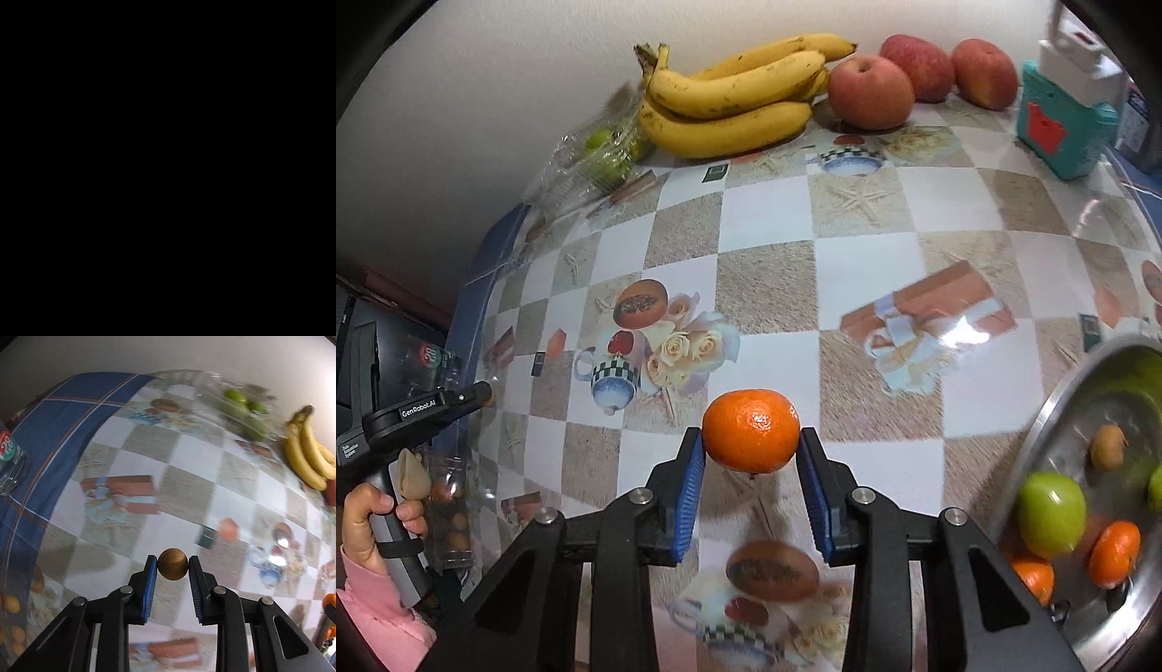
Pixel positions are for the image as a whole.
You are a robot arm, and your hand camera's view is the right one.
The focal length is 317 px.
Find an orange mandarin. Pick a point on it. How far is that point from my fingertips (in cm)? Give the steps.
Where the fingertips would meet: at (750, 442), depth ≈ 12.9 cm
Orange mandarin: at (750, 428), depth ≈ 11.2 cm
Ahead = object depth - fingertip depth = 11.2 - 12.9 = -1.7 cm
Right of the fingertips ≈ 0.0 cm
Down from the fingertips ≈ -1.0 cm
Distance = √(ahead² + right² + down²) = √((-1.7)² + 0.0² + (-1.0)²) = 2.0 cm
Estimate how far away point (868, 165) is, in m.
0.191
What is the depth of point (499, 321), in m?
0.322
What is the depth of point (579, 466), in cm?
21.1
